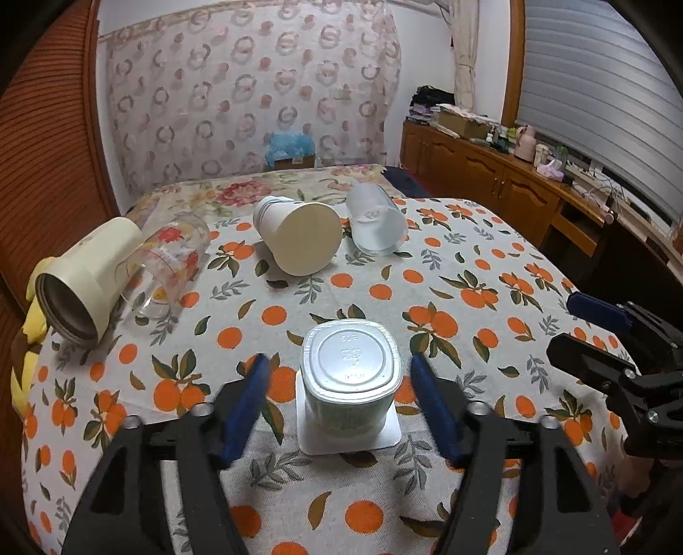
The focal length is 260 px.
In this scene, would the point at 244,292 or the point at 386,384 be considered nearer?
the point at 386,384

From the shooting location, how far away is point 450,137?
1.46m

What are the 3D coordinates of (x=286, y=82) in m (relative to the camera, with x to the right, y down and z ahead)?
(-0.405, -1.538, 1.462)

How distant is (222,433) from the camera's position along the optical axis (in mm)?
62

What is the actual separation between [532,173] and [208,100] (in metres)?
2.12

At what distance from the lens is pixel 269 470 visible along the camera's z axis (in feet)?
0.40

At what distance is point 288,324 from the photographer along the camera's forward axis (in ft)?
0.68

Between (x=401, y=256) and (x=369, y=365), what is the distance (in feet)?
0.62

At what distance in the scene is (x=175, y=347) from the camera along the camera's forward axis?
180mm

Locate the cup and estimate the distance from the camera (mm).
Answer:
(351, 384), 106 mm

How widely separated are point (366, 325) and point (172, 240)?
189 millimetres

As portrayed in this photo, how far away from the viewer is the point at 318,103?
5.366 feet

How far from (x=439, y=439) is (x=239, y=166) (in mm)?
2159

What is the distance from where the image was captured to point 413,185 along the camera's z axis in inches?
47.27

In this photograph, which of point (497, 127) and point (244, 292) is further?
point (497, 127)

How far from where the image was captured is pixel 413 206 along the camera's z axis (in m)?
0.38

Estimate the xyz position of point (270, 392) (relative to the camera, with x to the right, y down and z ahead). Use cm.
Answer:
(-4.7, 6.8, 16.2)
